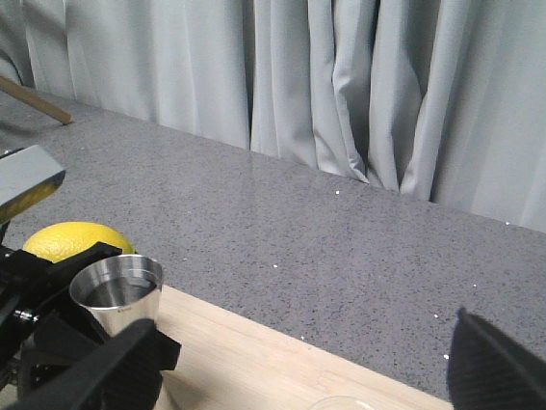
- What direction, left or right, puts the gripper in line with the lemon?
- Left
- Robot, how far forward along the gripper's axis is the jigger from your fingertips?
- ~137 mm
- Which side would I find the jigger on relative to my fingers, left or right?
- Left
